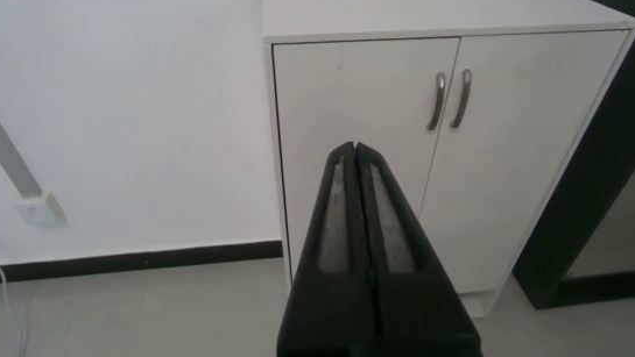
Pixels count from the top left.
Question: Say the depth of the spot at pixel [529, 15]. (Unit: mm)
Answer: 462

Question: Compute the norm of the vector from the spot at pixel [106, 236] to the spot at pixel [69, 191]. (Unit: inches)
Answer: 5.9

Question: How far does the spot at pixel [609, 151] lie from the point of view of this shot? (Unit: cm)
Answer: 65.3

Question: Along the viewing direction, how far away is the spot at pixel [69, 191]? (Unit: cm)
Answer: 81.6

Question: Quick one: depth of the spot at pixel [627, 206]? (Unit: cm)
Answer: 68.9

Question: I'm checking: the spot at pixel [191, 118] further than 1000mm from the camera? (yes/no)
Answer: no

